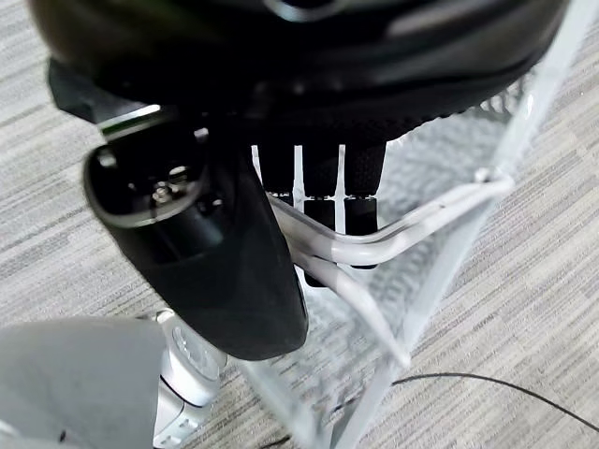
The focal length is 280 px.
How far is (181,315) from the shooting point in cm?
6.1

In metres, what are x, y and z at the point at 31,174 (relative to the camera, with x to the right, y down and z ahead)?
(-0.603, -0.132, 0.638)

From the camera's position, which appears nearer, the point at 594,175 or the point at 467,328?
the point at 467,328

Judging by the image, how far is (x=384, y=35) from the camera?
4.5cm

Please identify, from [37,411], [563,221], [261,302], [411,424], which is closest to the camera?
[261,302]

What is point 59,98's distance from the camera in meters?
0.05

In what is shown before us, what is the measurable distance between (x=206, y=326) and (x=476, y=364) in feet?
2.18

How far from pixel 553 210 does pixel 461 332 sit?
38.1 cm

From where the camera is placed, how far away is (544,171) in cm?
68.7

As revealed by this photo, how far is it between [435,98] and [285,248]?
0.04 m

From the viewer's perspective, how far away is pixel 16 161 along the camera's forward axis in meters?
0.64

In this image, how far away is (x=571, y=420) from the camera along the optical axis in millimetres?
531

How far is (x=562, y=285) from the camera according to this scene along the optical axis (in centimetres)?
60.0

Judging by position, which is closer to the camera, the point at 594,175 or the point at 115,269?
the point at 115,269

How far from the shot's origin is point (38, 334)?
158mm

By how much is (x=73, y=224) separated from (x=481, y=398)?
0.91 m

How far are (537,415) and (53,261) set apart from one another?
3.331 feet

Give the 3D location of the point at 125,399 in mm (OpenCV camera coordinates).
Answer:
(-113, 110, 186)

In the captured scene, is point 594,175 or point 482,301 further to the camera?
point 594,175

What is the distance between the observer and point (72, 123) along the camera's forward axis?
675 millimetres

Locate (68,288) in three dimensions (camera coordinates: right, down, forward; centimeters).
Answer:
(-46.8, 11.4, 57.8)

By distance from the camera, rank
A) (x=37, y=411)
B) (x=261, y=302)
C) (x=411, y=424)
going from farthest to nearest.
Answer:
(x=411, y=424)
(x=37, y=411)
(x=261, y=302)

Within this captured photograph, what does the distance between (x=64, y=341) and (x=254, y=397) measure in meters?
0.46
